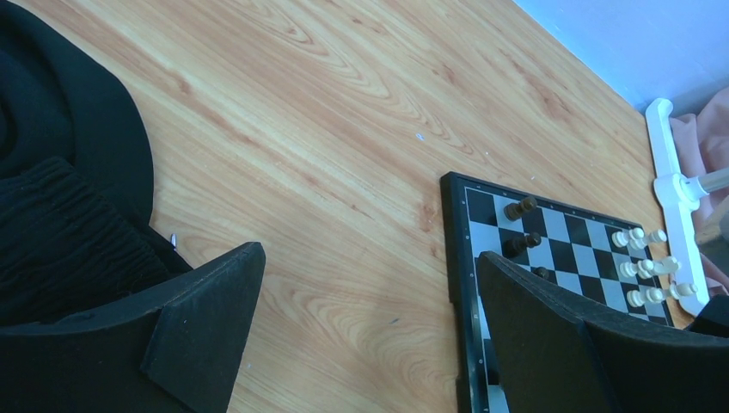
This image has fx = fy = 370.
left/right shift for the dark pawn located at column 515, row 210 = Right 13 cm.
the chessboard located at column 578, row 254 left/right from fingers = Right 20 cm.
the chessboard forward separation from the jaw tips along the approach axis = 12 cm.
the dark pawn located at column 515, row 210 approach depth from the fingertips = 13 cm.
